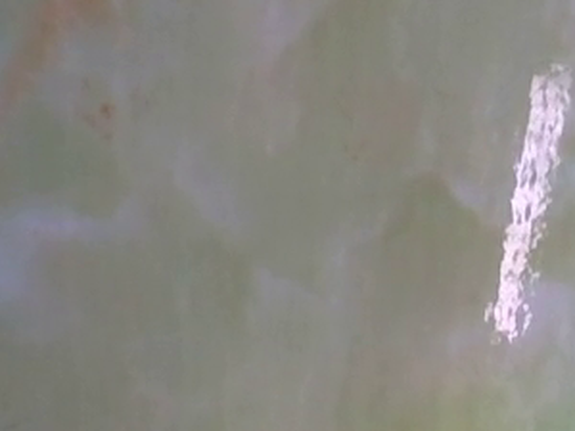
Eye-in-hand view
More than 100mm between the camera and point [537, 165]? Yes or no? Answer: no
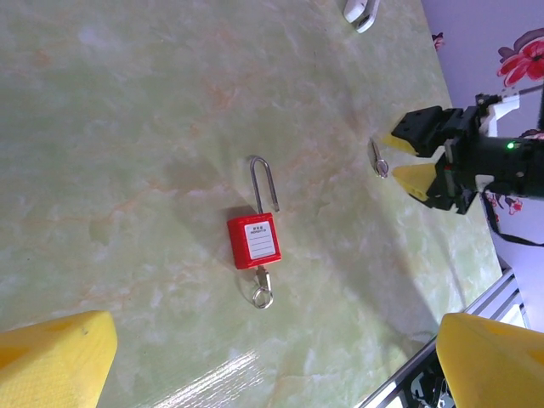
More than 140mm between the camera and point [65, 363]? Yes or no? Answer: no
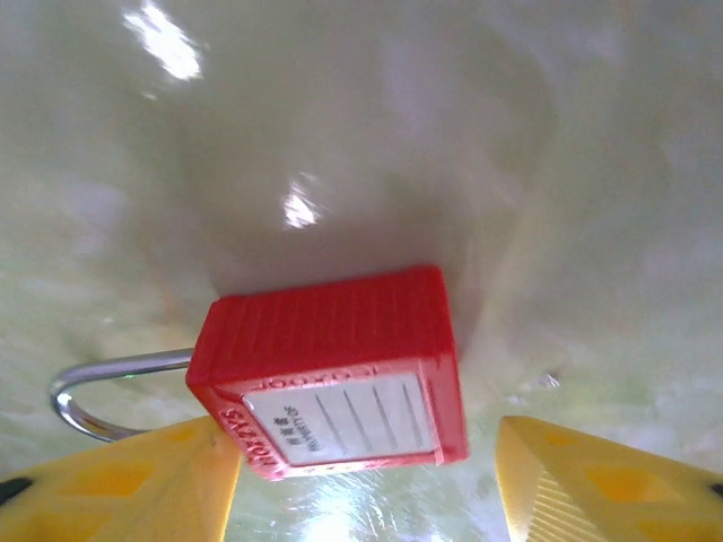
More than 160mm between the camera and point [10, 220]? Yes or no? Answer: no
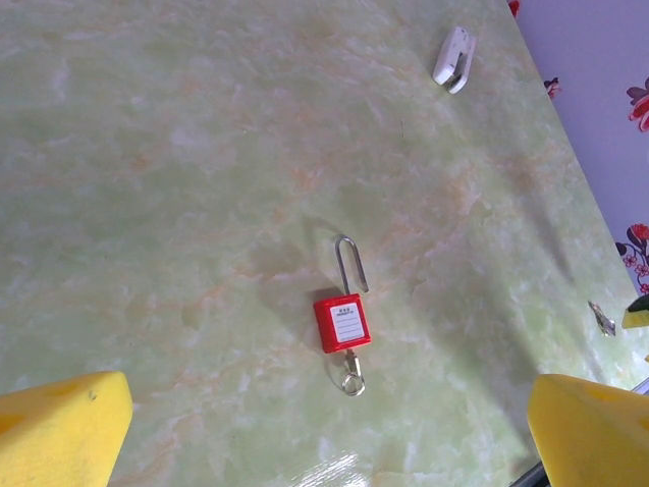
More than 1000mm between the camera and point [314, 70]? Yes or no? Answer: no
